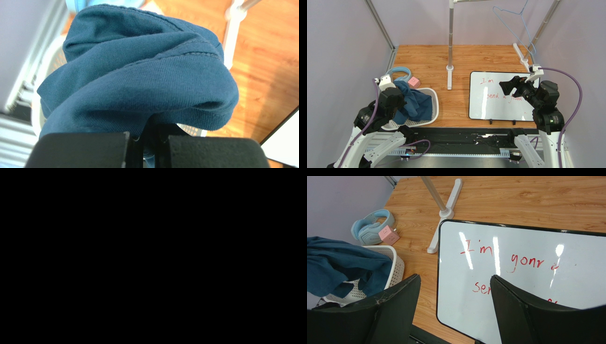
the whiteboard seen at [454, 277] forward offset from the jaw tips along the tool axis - 13 cm
